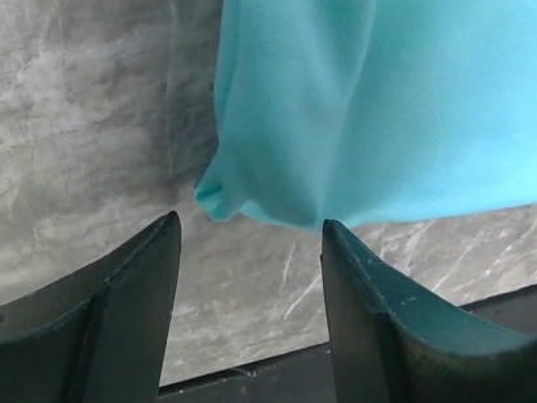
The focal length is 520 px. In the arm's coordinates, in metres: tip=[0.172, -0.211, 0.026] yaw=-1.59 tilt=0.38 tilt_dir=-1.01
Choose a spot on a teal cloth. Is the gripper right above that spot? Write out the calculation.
Teal cloth: pixel (457, 26)
Spot straight below the gripper: (238, 203)
Offset right in the image ~ 0.064 m
Offset up in the image ~ 0.050 m
Image right, in the arm's axes = (cos(yaw), sin(yaw)) = (cos(-1.59), sin(-1.59)) = (-0.019, -1.000)
Image up, in the arm's axes = (-sin(yaw), cos(yaw)) = (1.000, -0.019)
Move = offset right * image right + offset up * image up = 0.064 * (-0.019, -1.000) + 0.050 * (1.000, -0.019) = (0.049, -0.065) m
New position = tip + move = (0.172, -0.211) + (0.049, -0.065) = (0.221, -0.276) m
Length of the move = sqrt(0.049**2 + (-0.065)**2) = 0.081 m
Lined up (within 0.02 m)? 0.081 >= 0.02, so no
